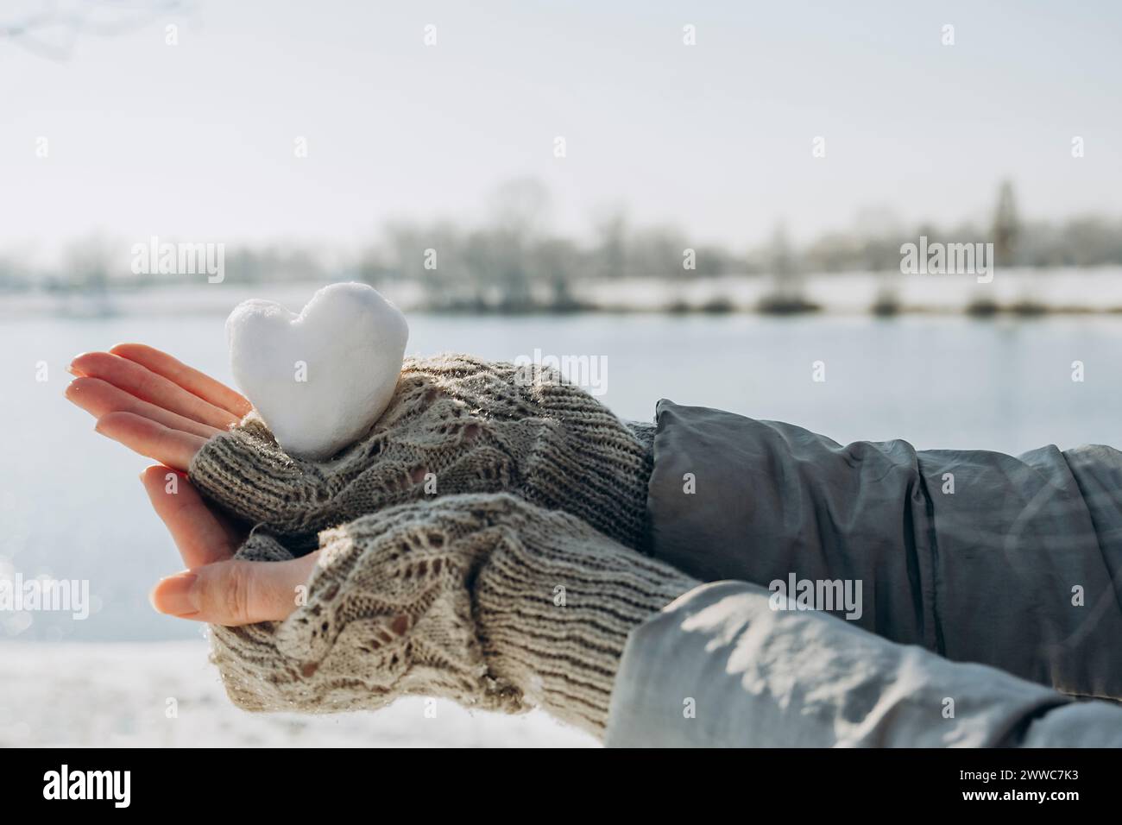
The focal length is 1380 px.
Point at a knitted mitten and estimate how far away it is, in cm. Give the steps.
Position in the image: (451, 615)
Endpoints: (212, 639), (694, 585)
Span in the image = sqrt((694 - 212)^2 + (639 - 585)^2) = 485 px
Actual span ≈ 17.0 cm
Depth = focal length * actual span / span in the image = 1380 * 17.0 / 485 = 48.4 cm
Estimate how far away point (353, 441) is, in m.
0.572
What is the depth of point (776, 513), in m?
0.543
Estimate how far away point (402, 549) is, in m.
0.480
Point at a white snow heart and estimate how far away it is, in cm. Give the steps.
Position in the image: (318, 366)
Endpoints: (243, 393), (407, 332)
Span in the image = sqrt((407 - 243)^2 + (393 - 332)^2) = 175 px
Actual span ≈ 7.2 cm
Depth = focal length * actual span / span in the image = 1380 * 7.2 / 175 = 56.8 cm
